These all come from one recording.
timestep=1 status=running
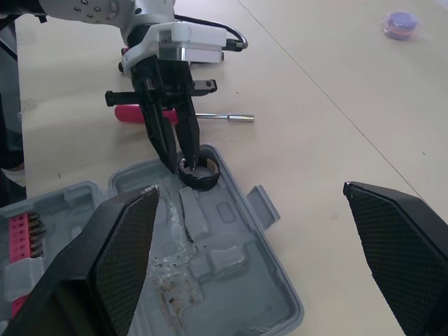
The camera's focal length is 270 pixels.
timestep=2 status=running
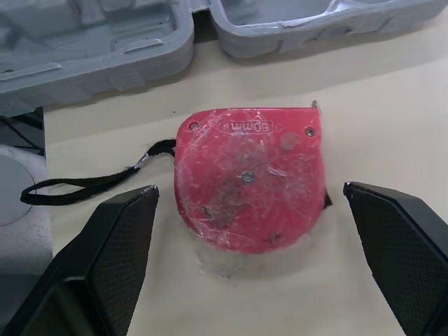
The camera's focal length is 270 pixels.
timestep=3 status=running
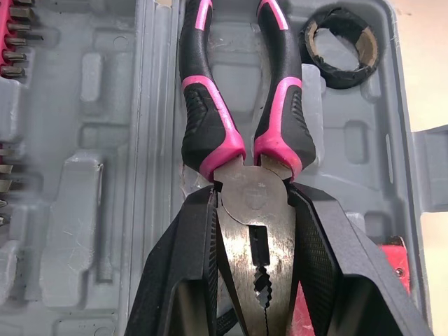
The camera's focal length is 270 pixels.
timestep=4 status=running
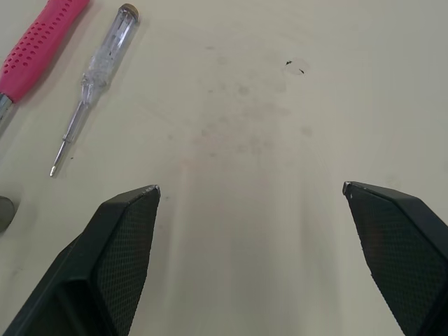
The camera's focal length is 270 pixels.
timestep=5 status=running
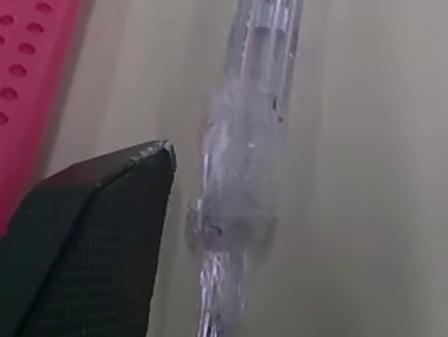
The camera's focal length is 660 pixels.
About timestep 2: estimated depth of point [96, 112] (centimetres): 12
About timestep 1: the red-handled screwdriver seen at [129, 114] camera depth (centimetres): 33
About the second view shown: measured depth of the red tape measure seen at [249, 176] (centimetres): 10
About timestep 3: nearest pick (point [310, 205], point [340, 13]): point [310, 205]
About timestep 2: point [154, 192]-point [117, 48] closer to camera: point [154, 192]
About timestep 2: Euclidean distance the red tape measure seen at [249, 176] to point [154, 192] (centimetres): 3
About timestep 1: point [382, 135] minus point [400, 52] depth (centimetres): -11
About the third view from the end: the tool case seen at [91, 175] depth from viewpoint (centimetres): 12
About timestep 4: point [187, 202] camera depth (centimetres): 15
